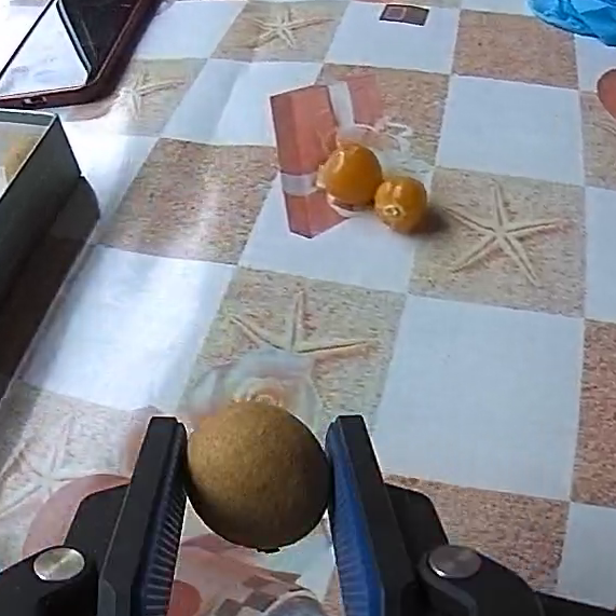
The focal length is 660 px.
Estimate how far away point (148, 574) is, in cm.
7.9
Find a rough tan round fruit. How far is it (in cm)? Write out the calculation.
Position in the image: (259, 467)
Opposite edges: (259, 402), (259, 548)
Apparent span = 548 - 402 = 146 px
True span ≈ 2.5 cm
Distance from the camera = focal length × true span / apparent span = 660 × 2.5 / 146 = 11.3 cm
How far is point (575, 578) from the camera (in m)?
0.16
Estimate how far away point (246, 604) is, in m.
0.17
